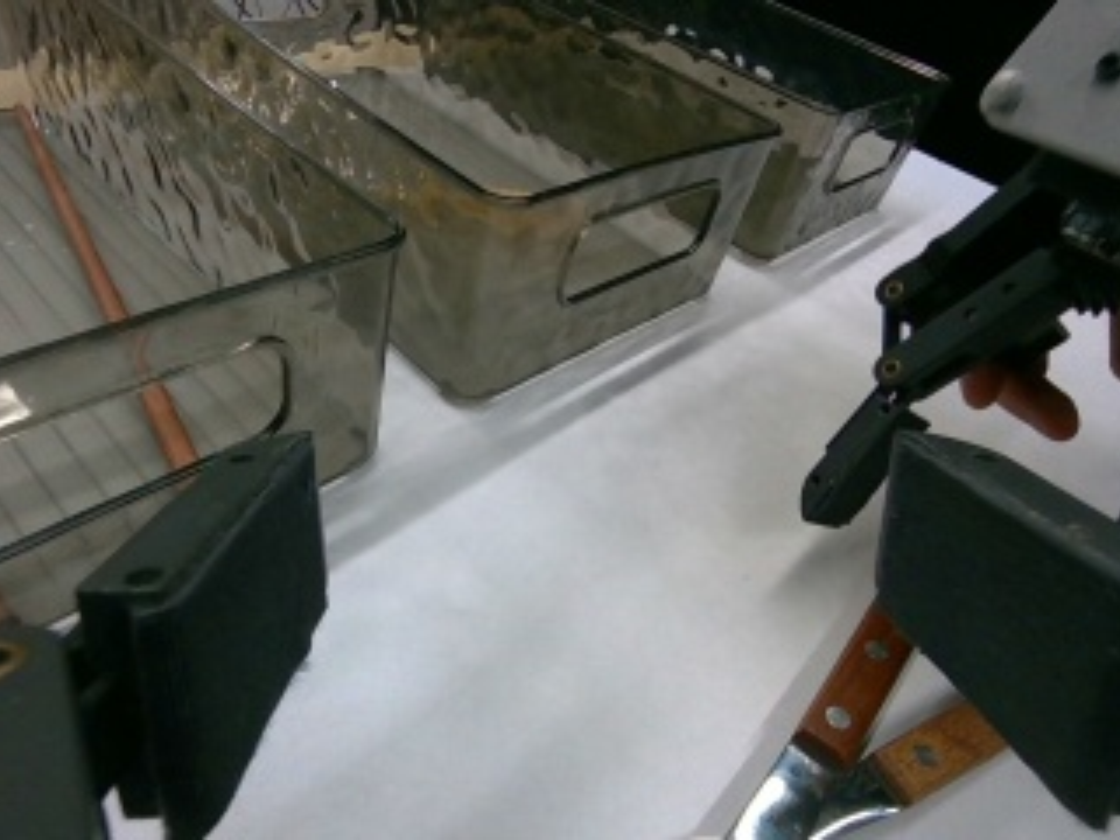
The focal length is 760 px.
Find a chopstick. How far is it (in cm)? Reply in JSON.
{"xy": [103, 278], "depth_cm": 25.2}
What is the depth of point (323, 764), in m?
0.161
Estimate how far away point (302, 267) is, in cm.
16.2
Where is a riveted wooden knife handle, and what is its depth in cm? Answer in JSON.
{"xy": [838, 722], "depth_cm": 17.9}
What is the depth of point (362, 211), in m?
0.187
